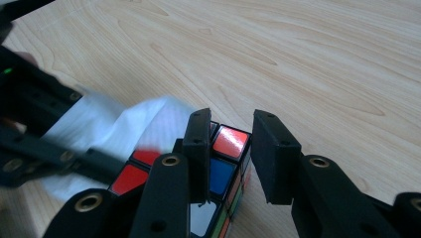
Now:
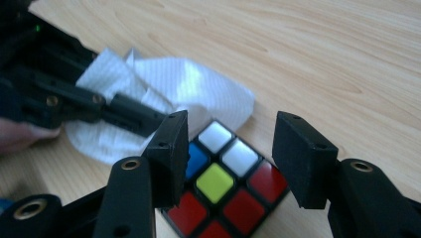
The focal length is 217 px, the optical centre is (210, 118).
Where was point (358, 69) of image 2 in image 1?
[380, 88]
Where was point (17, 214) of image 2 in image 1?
on the gripper
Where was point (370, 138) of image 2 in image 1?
[397, 170]
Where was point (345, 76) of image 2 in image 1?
[364, 96]
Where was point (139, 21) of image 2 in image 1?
[142, 29]
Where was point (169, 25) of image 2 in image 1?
[172, 34]
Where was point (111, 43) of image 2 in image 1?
[112, 52]
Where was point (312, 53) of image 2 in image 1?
[326, 68]
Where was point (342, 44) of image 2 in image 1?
[360, 58]
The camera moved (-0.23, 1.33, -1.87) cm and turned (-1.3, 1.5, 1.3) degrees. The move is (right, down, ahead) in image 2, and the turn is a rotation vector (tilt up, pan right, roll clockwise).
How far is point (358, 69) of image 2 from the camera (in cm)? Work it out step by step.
Same point in image 1: (380, 88)
Lens distortion: small
Without the rotation = (380, 88) rotated by (1.3, -1.5, -1.3) degrees = (371, 80)
Parallax in x = 371 − 358 = 13 px
Pixels from centre = 371 − 210 = 161 px
Depth = (focal length × move right − pixels from centre × move ahead) ÷ parallax = (217 × (-0.23) − 161 × (-1.87)) ÷ 13 = (-49.91 − (-301.07)) ÷ 13 = 251.16 ÷ 13 = 19.3 cm
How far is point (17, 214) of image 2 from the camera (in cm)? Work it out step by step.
Same point in image 1: it moves with the camera, so can't triangulate
Estimated depth ≈ 4.9 cm
